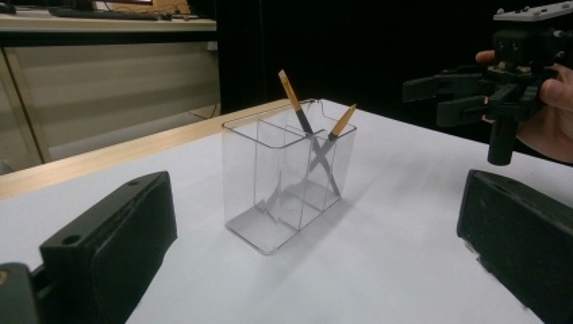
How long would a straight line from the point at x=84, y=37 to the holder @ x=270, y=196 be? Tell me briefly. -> I'd say 98.5 cm.
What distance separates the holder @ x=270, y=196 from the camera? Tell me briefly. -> Maybe 22.5 cm.
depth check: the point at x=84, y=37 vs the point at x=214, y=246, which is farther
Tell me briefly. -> the point at x=84, y=37
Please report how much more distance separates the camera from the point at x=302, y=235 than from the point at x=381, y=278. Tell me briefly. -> 3.8 cm more distance.
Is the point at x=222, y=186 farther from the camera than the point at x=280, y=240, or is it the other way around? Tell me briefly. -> The farther one is the point at x=222, y=186.
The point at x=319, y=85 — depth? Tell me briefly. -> About 138.9 cm from the camera.
